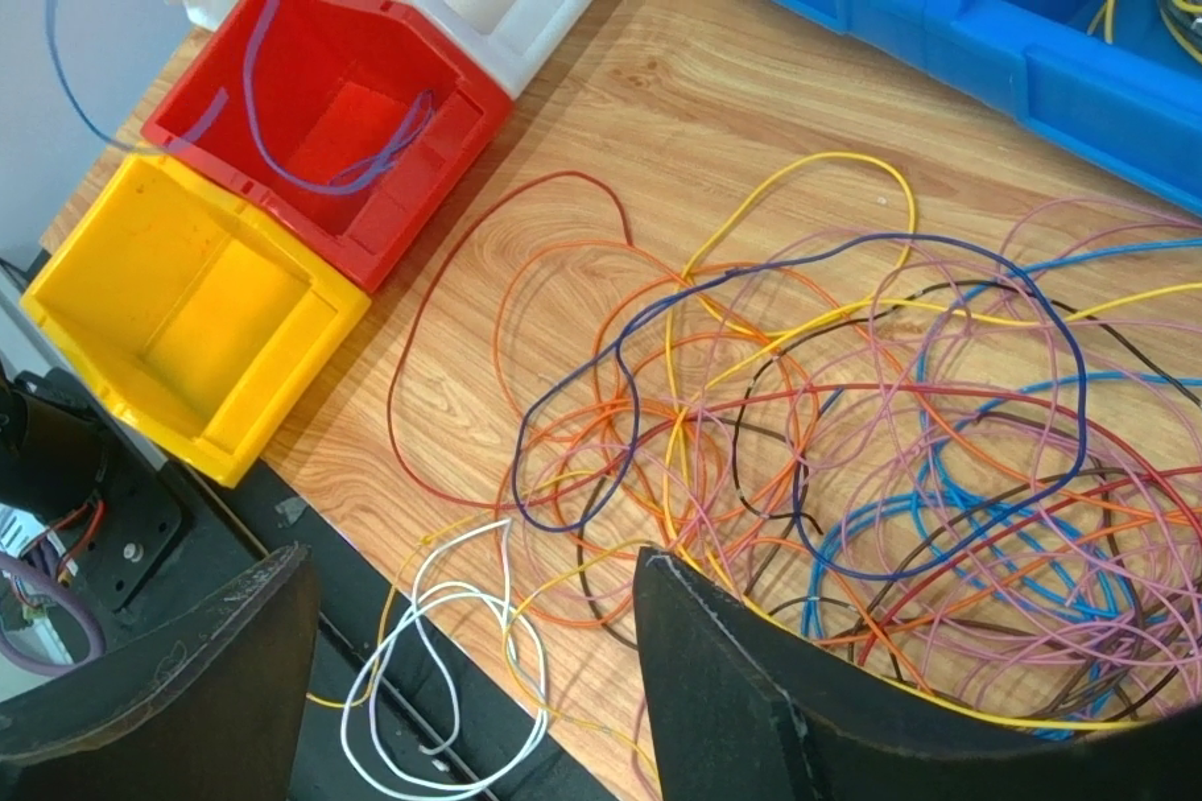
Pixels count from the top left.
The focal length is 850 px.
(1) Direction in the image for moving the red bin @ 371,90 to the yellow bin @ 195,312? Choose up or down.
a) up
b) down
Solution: b)
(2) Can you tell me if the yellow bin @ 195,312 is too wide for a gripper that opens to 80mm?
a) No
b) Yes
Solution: b)
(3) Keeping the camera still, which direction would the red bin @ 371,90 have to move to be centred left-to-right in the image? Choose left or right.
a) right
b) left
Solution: a)
